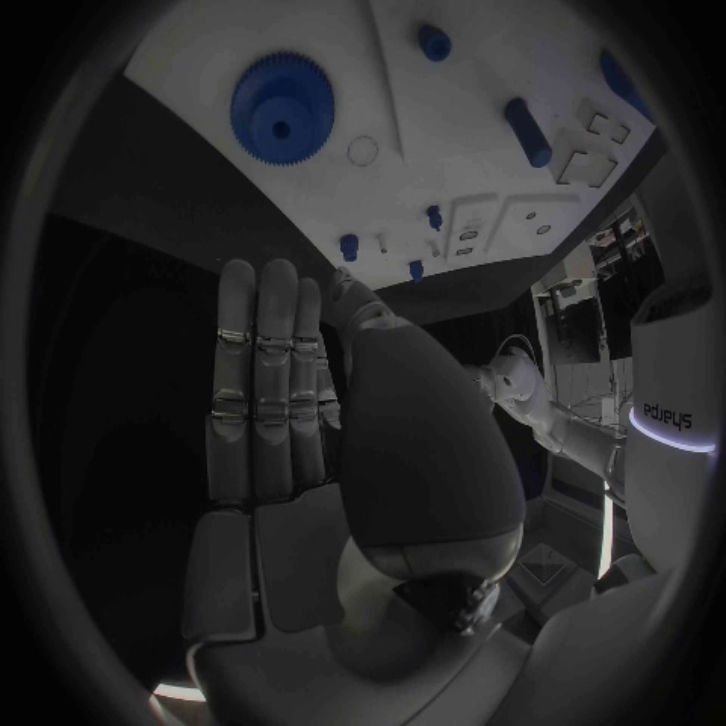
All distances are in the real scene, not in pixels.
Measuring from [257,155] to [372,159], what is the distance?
0.281 feet

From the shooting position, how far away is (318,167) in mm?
127

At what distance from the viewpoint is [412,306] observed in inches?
20.05

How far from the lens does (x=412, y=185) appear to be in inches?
6.11

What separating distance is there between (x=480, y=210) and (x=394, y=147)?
0.119 metres

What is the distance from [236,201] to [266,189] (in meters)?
0.031

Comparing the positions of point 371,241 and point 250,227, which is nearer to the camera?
point 250,227

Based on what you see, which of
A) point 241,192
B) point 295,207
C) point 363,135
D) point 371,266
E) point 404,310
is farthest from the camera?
point 404,310

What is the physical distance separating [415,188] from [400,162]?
0.033 meters

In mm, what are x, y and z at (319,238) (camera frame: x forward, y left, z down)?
(211, 44, -113)

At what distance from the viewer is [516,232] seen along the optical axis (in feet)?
0.673

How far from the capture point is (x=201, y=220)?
140 millimetres

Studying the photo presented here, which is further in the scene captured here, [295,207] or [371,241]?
[371,241]

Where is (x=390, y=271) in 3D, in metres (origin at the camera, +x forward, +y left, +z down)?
(0.312, -0.052, -0.117)

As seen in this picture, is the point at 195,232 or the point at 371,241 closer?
the point at 195,232

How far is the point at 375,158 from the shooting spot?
0.127 m

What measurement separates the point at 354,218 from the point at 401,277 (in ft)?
0.549

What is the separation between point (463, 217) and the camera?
0.607 ft

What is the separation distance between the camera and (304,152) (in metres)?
0.102

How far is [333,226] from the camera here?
0.646 feet

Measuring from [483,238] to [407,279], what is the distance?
0.479 ft

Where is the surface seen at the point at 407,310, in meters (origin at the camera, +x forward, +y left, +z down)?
(0.535, -0.133, -0.112)

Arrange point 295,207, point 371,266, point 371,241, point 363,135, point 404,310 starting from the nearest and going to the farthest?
point 363,135, point 295,207, point 371,241, point 371,266, point 404,310
